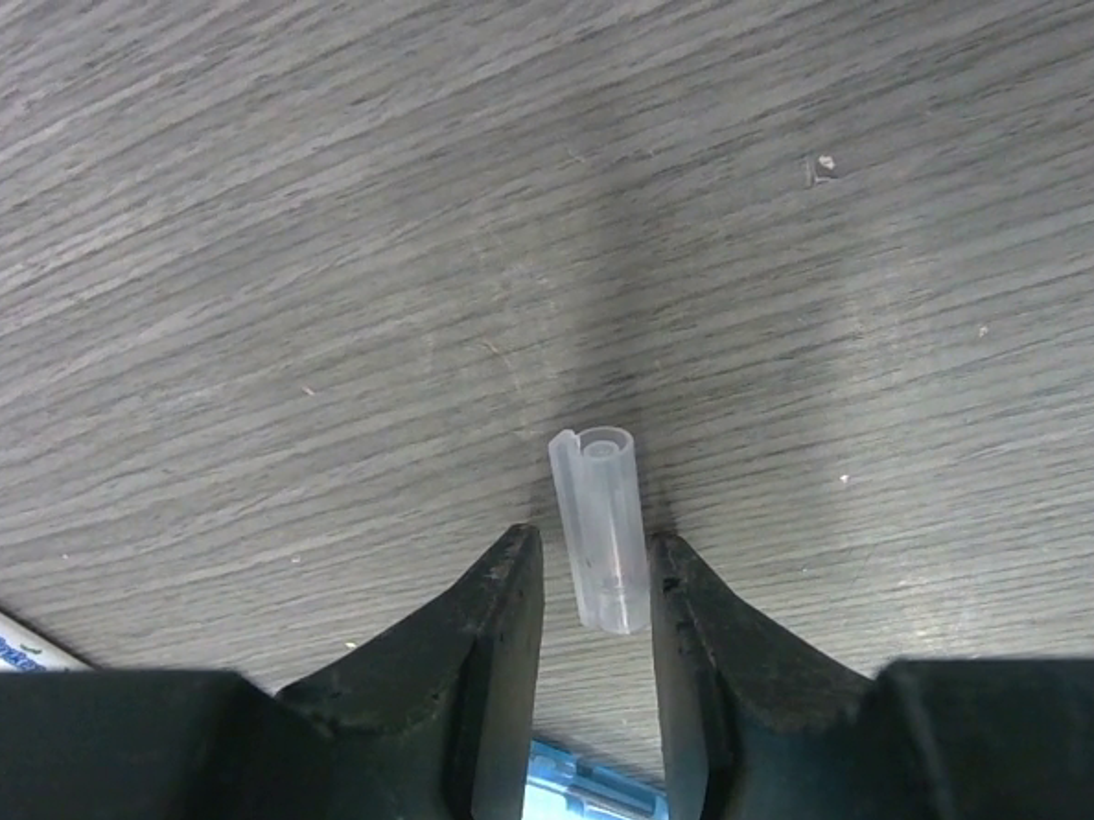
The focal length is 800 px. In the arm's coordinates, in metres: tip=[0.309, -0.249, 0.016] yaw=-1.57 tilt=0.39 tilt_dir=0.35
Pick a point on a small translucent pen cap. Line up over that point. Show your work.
Small translucent pen cap: at (595, 452)
Going straight down, the gripper lands at: (596, 542)
Gap right in the image ≈ 0.000 m
Gap up in the image ≈ 0.019 m
Image right, in the arm's axes = (cos(yaw), sin(yaw)) = (cos(-1.57), sin(-1.57)) = (0.001, -1.000)
Image up, in the arm's axes = (-sin(yaw), cos(yaw)) = (1.000, 0.001)
Move = gap right · image right + gap up · image up = 0.000 · (0.001, -1.000) + 0.019 · (1.000, 0.001) = (0.019, 0.000) m
Goal = tip + move = (0.309, -0.249) + (0.019, 0.000) = (0.328, -0.249) m
Distance to move = √(0.019² + 0.000²) = 0.019 m
Lined up to begin with (within 0.02 m)? 0.019 < 0.02, so yes
